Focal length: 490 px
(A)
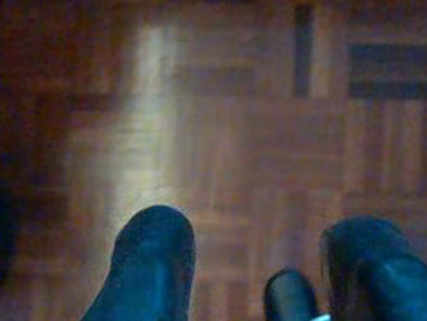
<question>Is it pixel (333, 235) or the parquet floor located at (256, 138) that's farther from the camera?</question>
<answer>parquet floor located at (256, 138)</answer>
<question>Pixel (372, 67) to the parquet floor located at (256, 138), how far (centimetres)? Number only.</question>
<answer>18.1</answer>
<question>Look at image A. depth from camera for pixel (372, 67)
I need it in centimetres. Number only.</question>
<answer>65.9</answer>
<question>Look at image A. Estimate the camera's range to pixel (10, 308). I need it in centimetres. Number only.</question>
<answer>68.2</answer>
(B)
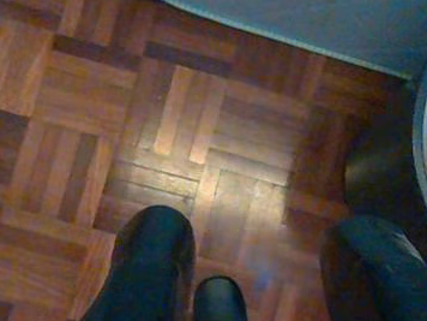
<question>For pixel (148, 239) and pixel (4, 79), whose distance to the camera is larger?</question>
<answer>pixel (4, 79)</answer>
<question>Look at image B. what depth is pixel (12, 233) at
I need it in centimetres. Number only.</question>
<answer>63.0</answer>
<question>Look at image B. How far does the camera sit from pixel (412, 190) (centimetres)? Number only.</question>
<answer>40.4</answer>
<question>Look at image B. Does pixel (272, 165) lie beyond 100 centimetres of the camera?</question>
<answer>No</answer>
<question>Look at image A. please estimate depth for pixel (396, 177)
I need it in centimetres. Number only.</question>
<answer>63.8</answer>
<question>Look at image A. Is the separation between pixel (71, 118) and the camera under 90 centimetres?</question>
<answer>Yes</answer>
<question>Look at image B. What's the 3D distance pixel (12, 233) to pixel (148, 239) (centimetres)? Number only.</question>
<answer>60.7</answer>
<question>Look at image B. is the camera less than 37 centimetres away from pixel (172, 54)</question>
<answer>No</answer>
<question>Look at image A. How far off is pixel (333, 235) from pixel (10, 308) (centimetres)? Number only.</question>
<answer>69.3</answer>
